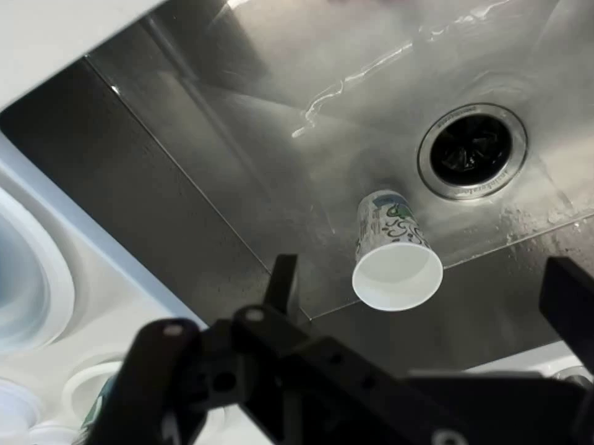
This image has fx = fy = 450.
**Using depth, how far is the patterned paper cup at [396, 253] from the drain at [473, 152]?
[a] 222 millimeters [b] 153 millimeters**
[b] 153 millimeters

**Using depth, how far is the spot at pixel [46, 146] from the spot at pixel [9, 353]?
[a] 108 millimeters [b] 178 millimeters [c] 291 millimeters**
[b] 178 millimeters

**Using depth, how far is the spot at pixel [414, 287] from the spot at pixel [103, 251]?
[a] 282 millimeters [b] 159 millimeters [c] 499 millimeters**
[a] 282 millimeters

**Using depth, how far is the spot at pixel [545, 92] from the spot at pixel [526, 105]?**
20 millimeters

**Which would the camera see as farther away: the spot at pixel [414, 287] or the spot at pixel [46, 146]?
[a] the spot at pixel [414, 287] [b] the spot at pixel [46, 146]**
[a] the spot at pixel [414, 287]

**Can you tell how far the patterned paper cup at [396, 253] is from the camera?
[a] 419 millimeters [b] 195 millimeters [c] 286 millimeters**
[a] 419 millimeters

